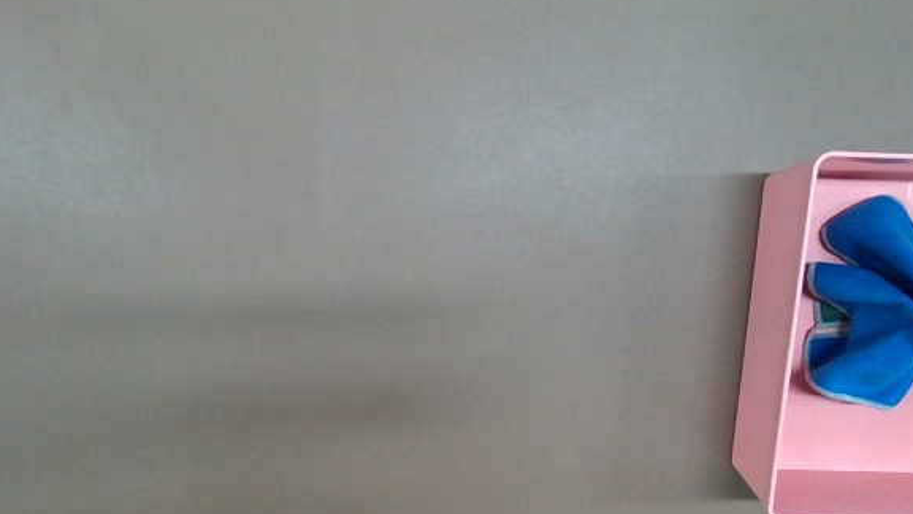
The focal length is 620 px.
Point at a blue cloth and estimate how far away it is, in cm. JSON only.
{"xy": [870, 338], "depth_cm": 55.3}
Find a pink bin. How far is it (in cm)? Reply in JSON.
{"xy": [828, 462], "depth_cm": 63.4}
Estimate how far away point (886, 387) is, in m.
0.56
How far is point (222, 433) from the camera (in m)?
0.64
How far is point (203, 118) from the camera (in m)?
0.58
